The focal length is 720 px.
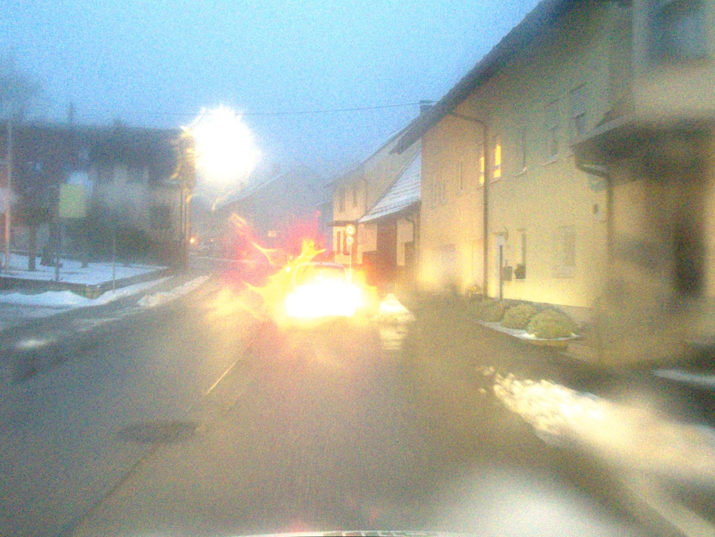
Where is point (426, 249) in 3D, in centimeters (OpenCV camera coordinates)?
(284, -75, 2982)

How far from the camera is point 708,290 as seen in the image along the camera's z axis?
10910 mm

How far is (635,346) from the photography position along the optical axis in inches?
436

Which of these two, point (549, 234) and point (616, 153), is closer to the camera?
point (616, 153)

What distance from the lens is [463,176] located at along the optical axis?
24666 mm

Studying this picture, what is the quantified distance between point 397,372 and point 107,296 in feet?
49.0

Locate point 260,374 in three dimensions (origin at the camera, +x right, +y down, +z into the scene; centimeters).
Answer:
(-128, 133, 953)

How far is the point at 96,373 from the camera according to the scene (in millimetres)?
9396

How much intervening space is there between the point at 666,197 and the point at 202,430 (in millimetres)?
9165

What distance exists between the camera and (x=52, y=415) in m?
7.02

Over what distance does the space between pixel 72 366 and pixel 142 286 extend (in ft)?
59.3

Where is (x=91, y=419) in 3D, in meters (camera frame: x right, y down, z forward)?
(-2.55, 1.38, 6.88)

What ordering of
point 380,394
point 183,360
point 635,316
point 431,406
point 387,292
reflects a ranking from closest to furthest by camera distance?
point 431,406
point 380,394
point 183,360
point 635,316
point 387,292

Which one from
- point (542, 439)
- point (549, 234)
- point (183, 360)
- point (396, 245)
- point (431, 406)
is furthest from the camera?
point (396, 245)

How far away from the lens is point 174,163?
5025 cm

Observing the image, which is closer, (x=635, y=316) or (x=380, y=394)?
(x=380, y=394)

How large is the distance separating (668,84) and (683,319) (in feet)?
12.1

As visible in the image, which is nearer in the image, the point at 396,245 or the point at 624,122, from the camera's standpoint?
the point at 624,122

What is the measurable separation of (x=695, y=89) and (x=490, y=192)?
10.0 m

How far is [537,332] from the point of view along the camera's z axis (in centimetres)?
1410

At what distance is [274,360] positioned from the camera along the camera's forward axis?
1082 centimetres

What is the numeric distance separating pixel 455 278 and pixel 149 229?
92.3 feet

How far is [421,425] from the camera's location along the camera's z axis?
681 centimetres
